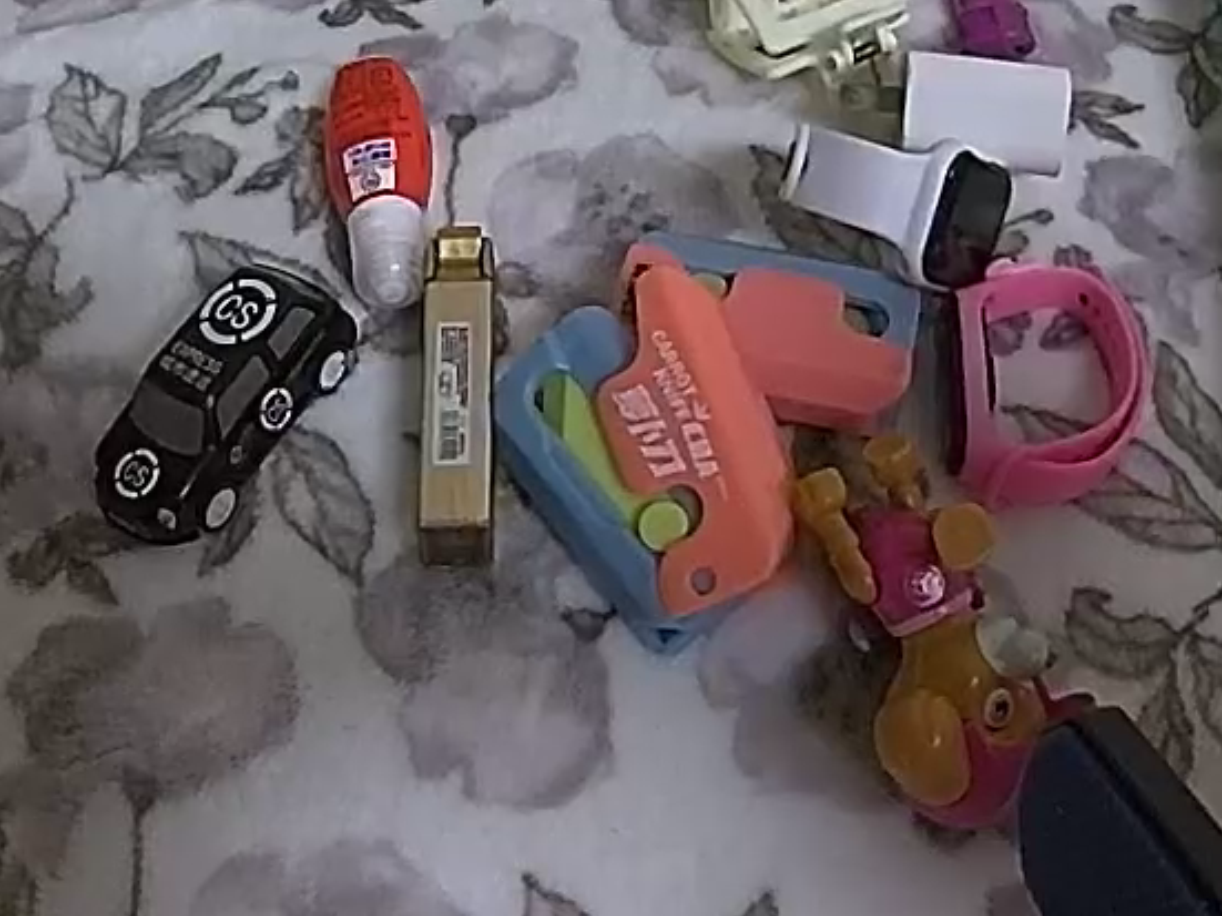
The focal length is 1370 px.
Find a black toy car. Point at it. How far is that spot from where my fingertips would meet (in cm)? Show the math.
Where the fingertips would meet: pixel (434, 685), depth ≈ 13.1 cm
Black toy car: pixel (262, 340), depth ≈ 30.8 cm
Ahead = object depth - fingertip depth = 30.8 - 13.1 = 17.7 cm
Right of the fingertips ≈ -3.9 cm
Down from the fingertips ≈ -3.2 cm
Total distance = √(ahead² + right² + down²) = √(17.7² + (-3.9)² + (-3.2)²) = 18.4 cm
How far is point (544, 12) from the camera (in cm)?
40.1
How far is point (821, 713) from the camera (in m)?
0.263
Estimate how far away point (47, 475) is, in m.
0.325
